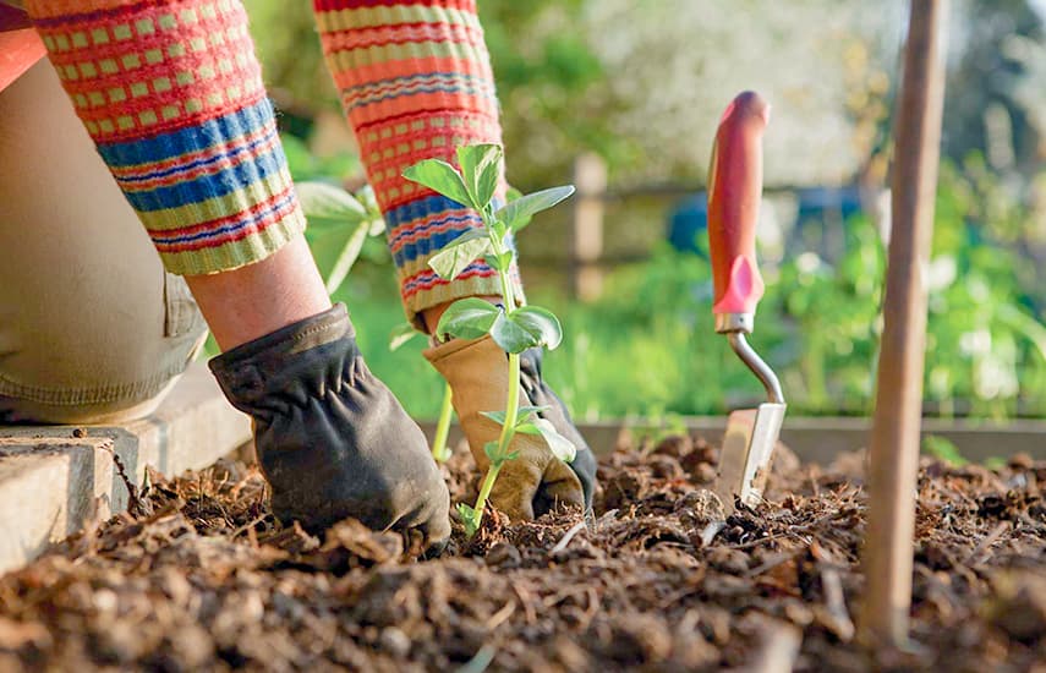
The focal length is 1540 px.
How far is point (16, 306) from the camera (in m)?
0.96
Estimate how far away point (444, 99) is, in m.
0.97
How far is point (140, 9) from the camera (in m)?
0.76
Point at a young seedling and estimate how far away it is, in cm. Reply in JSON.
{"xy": [485, 313], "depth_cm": 83.4}
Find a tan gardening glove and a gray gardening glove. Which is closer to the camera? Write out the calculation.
Tan gardening glove: at (491, 393), depth ≈ 92.8 cm
Gray gardening glove: at (333, 431), depth ≈ 80.3 cm
Depths: 80.3 < 92.8
Closer to the camera: gray gardening glove
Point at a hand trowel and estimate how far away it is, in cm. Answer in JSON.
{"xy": [741, 294], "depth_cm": 95.7}
